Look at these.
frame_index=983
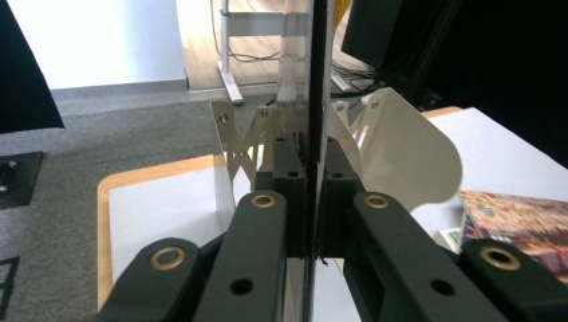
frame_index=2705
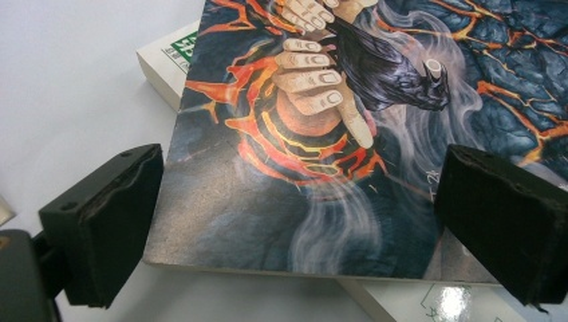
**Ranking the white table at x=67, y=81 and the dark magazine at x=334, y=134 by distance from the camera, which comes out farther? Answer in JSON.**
{"value": "white table"}

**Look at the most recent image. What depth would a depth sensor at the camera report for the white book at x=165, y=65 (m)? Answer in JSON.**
{"value_m": 0.1}

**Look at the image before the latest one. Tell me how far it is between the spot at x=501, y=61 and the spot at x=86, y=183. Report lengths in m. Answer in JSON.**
{"value_m": 1.9}

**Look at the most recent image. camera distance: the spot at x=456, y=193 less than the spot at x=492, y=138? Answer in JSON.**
{"value": true}

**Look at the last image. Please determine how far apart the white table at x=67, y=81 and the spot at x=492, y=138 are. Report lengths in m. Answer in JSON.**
{"value_m": 0.2}

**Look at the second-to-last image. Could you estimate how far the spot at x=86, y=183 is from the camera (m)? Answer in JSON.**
{"value_m": 1.2}

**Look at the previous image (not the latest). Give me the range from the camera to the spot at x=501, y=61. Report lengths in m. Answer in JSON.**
{"value_m": 1.3}

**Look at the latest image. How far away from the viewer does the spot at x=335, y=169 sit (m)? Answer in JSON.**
{"value_m": 0.1}

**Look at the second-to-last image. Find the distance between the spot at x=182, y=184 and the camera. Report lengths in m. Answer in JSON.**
{"value_m": 0.4}

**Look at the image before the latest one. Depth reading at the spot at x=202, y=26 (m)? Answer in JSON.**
{"value_m": 2.5}

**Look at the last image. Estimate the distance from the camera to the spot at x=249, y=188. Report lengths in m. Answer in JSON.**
{"value_m": 0.1}

